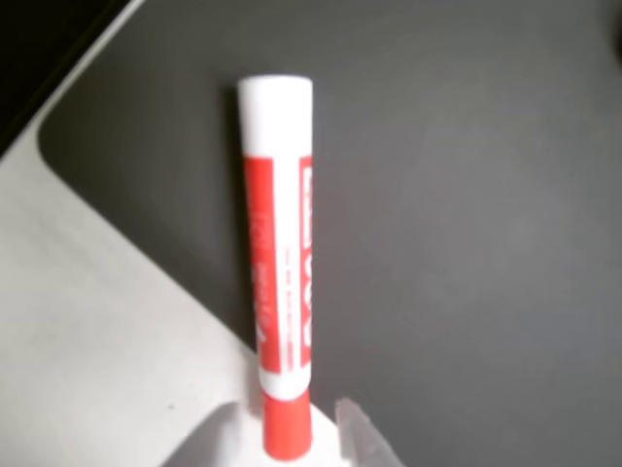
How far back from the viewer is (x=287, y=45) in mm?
84

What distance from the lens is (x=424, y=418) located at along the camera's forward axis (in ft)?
0.409

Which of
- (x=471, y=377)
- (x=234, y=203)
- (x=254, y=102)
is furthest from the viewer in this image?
(x=471, y=377)

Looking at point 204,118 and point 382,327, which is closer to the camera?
point 204,118

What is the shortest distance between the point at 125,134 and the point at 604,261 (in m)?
0.148

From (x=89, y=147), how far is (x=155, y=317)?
5.2 centimetres

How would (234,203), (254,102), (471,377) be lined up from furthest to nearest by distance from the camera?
(471,377)
(234,203)
(254,102)

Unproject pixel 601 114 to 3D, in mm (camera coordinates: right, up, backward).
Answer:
(81, 34, -93)

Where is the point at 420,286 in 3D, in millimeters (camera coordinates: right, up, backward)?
(35, -15, -108)

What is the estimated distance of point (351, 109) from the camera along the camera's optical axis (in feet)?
0.296

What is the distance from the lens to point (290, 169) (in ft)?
0.252

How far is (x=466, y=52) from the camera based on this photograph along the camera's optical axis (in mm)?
87

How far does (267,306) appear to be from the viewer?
0.088 metres

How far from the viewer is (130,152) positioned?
9.0 cm

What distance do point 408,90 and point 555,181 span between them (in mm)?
51

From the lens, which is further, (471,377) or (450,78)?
(471,377)

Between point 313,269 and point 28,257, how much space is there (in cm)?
8.3

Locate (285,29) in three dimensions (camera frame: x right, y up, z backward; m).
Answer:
(-0.006, 0.051, -0.083)

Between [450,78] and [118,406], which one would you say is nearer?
[450,78]

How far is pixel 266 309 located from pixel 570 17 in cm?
10.9

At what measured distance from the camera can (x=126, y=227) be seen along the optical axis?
0.316 feet

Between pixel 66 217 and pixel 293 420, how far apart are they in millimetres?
87

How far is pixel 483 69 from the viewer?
0.088 metres
